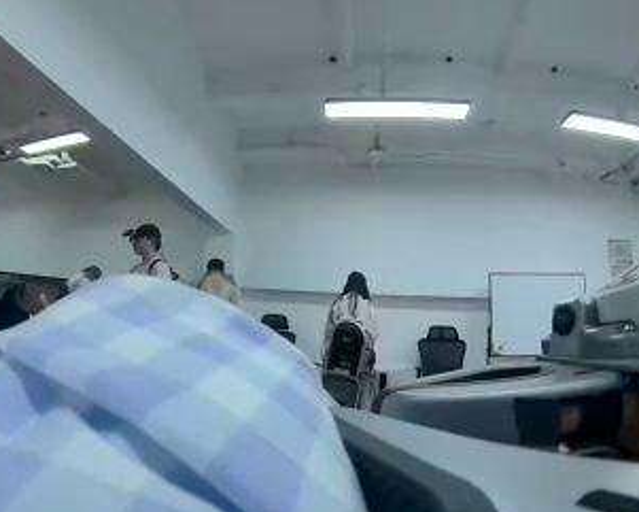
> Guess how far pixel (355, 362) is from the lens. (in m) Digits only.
2.31
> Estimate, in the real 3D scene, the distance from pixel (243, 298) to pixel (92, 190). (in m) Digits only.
2.85
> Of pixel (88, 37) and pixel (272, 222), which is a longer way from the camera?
pixel (272, 222)
